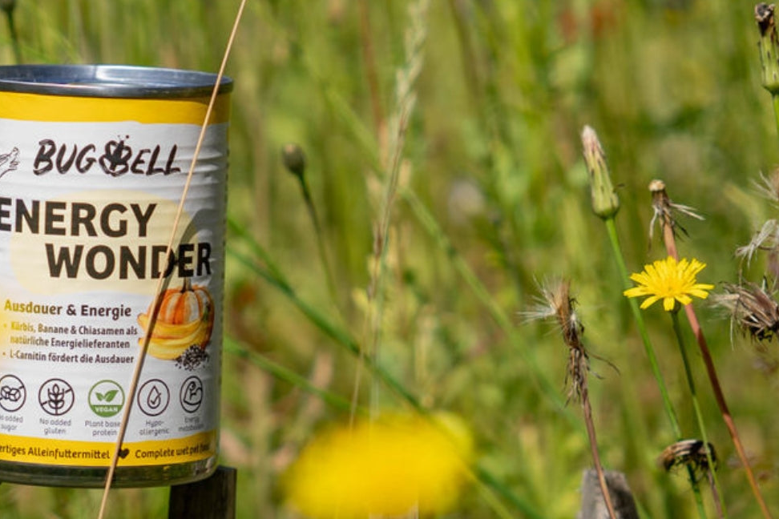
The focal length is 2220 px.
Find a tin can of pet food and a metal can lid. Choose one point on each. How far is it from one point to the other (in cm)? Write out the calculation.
Tin can of pet food: pixel (93, 271), depth ≈ 58.0 cm
Metal can lid: pixel (96, 82), depth ≈ 61.4 cm
Difference in the image plane ≈ 5.3 cm
Depth difference = 61.4 - 58.0 = 3.4 cm
Distance = sqrt(difference in the image plane^2 + depth difference^2) = sqrt(5.3^2 + 3.4^2) = 6.3 cm
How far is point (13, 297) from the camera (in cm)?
58.3
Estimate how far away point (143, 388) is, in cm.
59.2
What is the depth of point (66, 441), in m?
0.587
